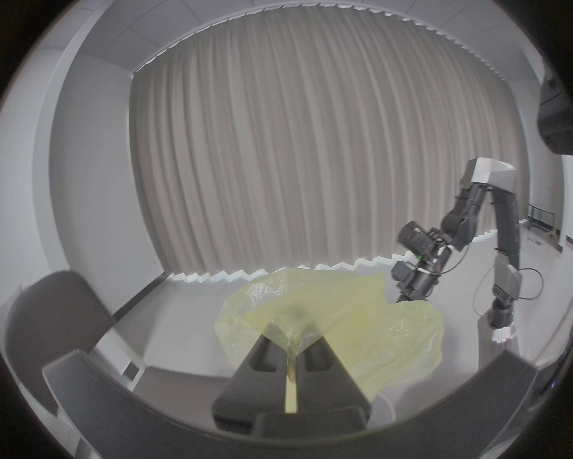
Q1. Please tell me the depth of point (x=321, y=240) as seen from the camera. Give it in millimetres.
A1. ~1374 mm

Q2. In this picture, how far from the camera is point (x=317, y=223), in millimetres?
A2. ~1332 mm

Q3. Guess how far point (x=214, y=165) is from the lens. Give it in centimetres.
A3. ~126.8 cm

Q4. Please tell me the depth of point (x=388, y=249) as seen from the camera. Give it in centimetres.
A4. ~131.7 cm

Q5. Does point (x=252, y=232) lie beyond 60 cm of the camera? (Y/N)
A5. Y

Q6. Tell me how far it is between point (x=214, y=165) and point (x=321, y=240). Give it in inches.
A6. ~47.0 in

